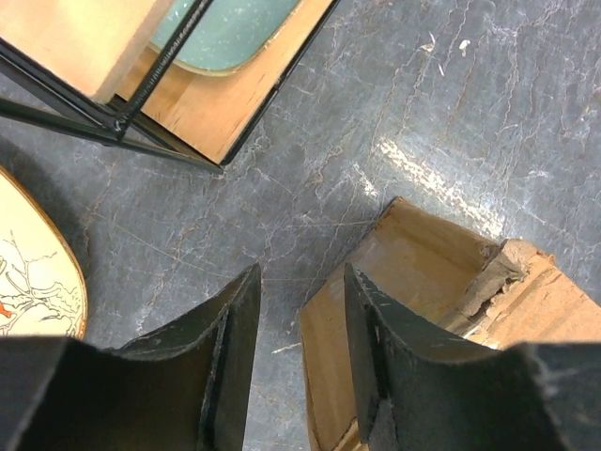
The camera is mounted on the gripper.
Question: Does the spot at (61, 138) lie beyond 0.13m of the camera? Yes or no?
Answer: Yes.

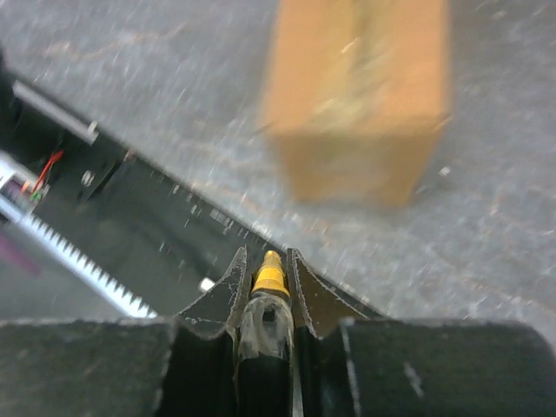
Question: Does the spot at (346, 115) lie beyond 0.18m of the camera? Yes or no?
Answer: Yes.

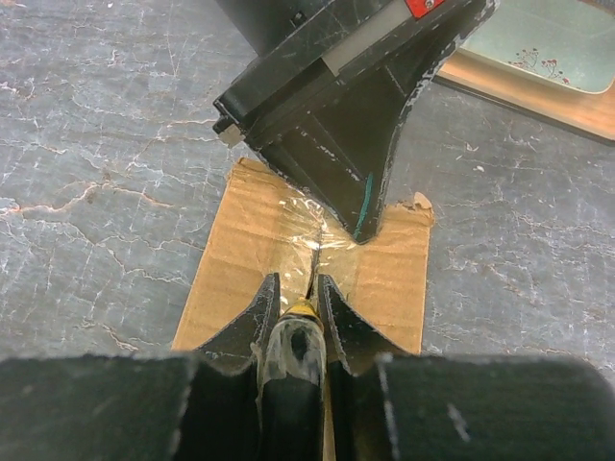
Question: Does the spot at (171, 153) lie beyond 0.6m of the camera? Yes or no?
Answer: No.

